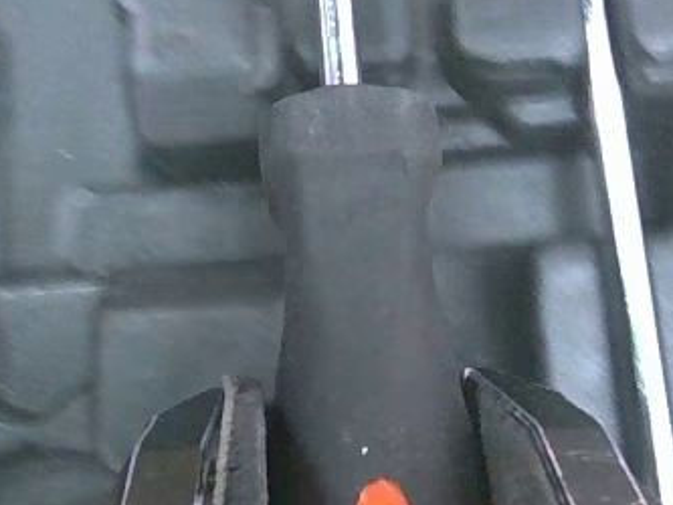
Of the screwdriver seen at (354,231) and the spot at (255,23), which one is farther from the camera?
The spot at (255,23), I'd say.
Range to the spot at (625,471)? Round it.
Depth: 0.07 meters.
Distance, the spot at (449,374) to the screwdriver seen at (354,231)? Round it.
That's roughly 0.02 meters.
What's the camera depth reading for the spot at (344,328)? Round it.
0.08 meters or so.
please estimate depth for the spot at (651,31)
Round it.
I'd say 0.11 meters.
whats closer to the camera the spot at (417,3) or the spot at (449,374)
The spot at (449,374) is closer to the camera.
